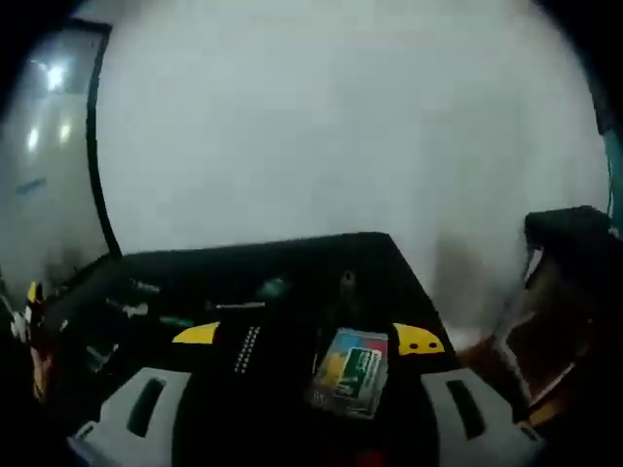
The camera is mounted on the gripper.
Pixel x=235, y=272 or pixel x=166, y=321, which one's closer? Use a full sentence. Between pixel x=166, y=321 and pixel x=235, y=272, the one that comes first in depth is pixel x=166, y=321.
What is the distance between the camera and pixel x=185, y=326 in m? Use a full sentence. Pixel x=185, y=326 is at a depth of 0.258 metres.
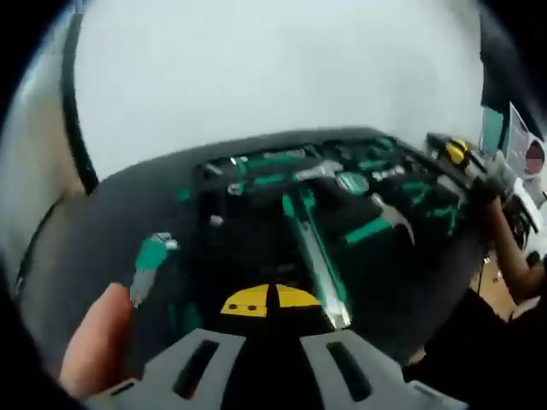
Pixel x=386, y=293 or pixel x=300, y=128, which one's closer? Use a full sentence. Between pixel x=300, y=128 and pixel x=386, y=293, the one that comes first in depth is pixel x=386, y=293.
What is the distance between the camera and pixel x=126, y=177 in m? Use a full sentence. Pixel x=126, y=177 is at a depth of 0.417 metres.
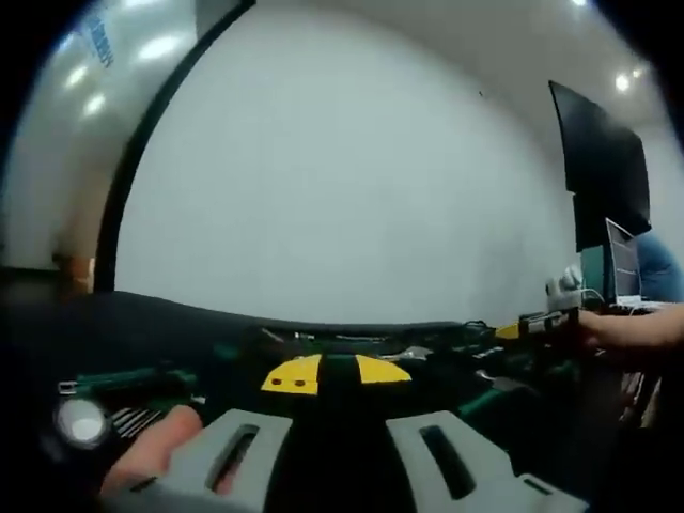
Pixel x=484, y=404 or pixel x=446, y=121, which one's closer? Use a full sentence. Between pixel x=446, y=121 and pixel x=484, y=404, the one that comes first in depth is pixel x=484, y=404.
What is the distance between the camera and pixel x=430, y=366 in m? Use a full sentence. Pixel x=430, y=366 is at a depth of 0.238 metres.
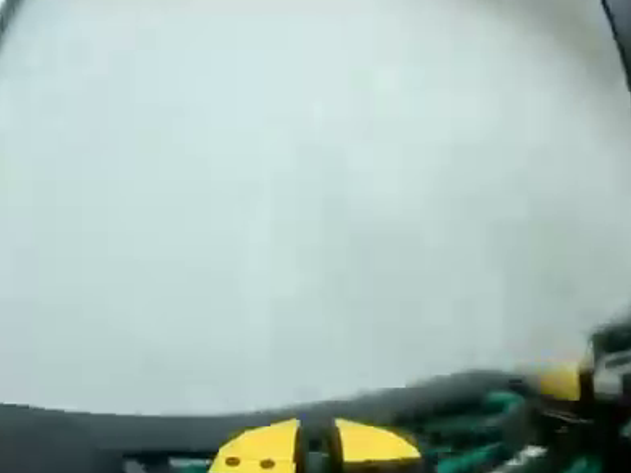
Pixel x=329, y=94 or pixel x=232, y=275, which one's closer? Use a full sentence. Between pixel x=232, y=275 and pixel x=329, y=94, the one that comes first in depth is pixel x=232, y=275.
What is the distance between the camera and pixel x=82, y=409 in m? Use a full sentence. Pixel x=82, y=409 is at a depth of 0.463 metres.
